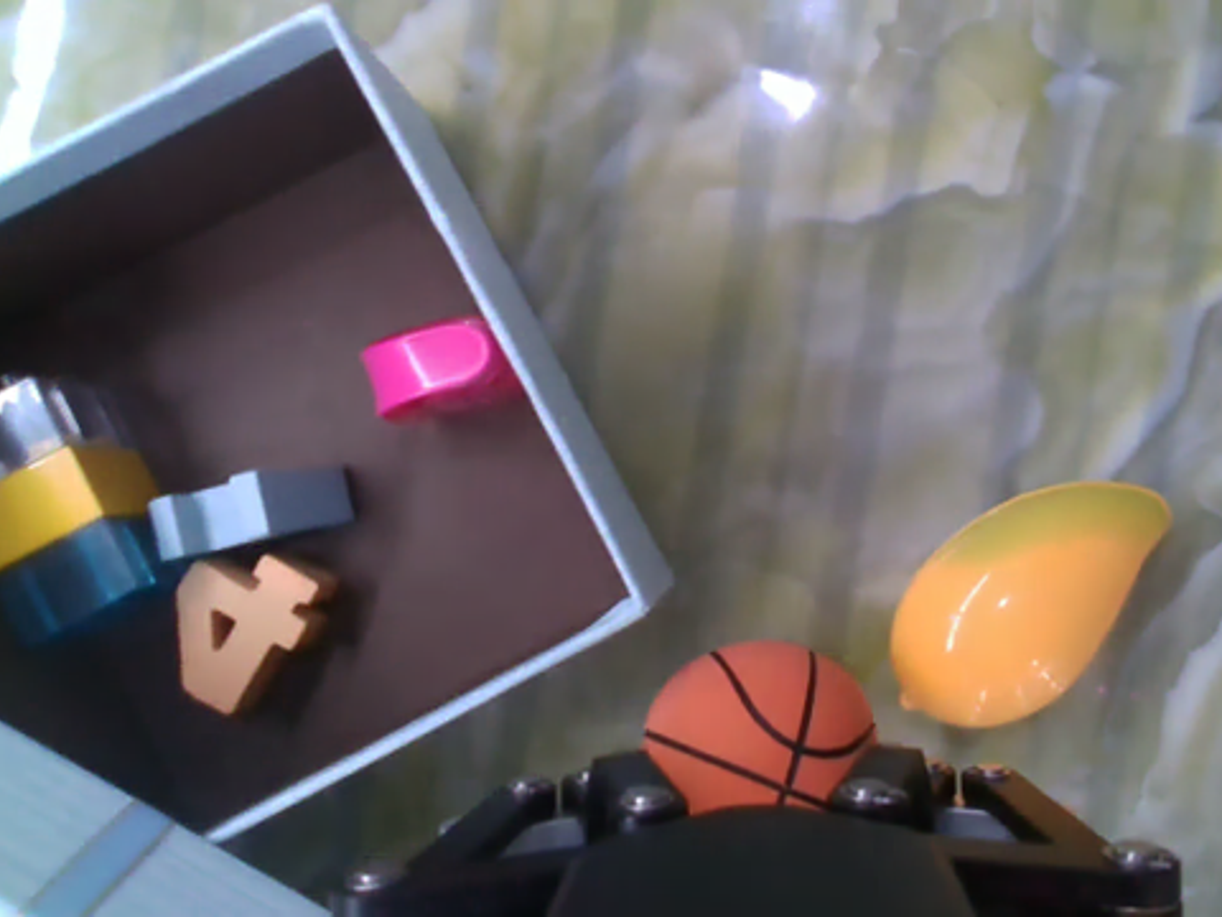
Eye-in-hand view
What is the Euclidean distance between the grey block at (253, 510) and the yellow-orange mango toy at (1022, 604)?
Around 19 cm, point to point.
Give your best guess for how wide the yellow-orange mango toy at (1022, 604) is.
Around 5 cm, I'd say.
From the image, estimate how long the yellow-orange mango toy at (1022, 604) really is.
I'd say 7 cm.
